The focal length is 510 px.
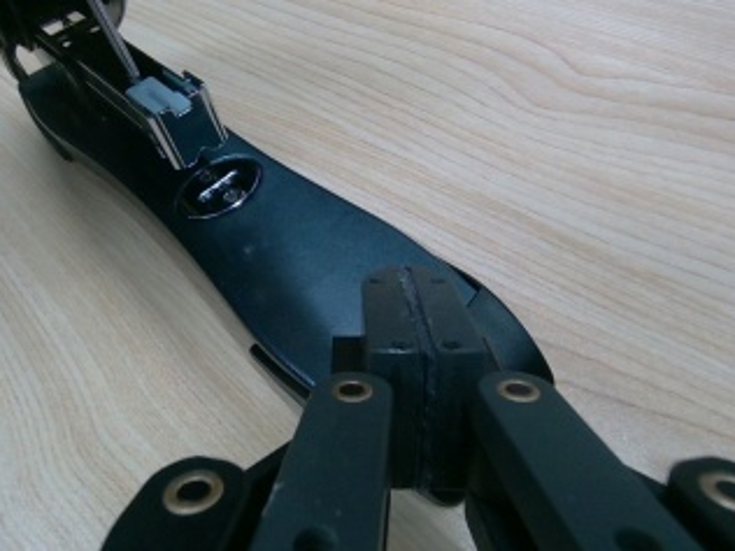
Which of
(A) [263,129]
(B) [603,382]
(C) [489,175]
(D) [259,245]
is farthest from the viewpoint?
(A) [263,129]

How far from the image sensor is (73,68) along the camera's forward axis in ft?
0.533

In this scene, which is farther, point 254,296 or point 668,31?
point 668,31

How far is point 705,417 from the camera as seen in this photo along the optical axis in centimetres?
10.9

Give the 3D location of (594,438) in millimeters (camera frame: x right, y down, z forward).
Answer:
(26, 18, 57)

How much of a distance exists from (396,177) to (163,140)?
7.2cm

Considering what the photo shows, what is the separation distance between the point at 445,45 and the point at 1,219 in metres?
0.186

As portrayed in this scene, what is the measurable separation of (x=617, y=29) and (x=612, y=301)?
132 millimetres

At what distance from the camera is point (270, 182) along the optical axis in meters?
0.151

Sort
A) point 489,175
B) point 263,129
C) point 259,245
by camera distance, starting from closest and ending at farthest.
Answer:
1. point 259,245
2. point 489,175
3. point 263,129

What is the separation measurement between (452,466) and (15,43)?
8.14 inches

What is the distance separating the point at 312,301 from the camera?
0.124m

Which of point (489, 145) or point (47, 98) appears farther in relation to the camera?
point (47, 98)

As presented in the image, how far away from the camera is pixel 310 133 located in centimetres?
18.8

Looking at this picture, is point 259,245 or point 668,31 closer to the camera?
point 259,245

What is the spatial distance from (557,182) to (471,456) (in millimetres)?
107

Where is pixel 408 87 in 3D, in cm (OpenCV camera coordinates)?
(1.6, -7.3, 19.6)

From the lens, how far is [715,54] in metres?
0.183

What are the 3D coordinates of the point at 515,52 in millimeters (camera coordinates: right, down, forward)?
(58, -88, 200)

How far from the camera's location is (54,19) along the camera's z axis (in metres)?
0.170

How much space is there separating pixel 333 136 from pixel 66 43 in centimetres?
9.4

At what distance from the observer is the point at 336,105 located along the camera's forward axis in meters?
0.196

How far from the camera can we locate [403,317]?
0.264 feet
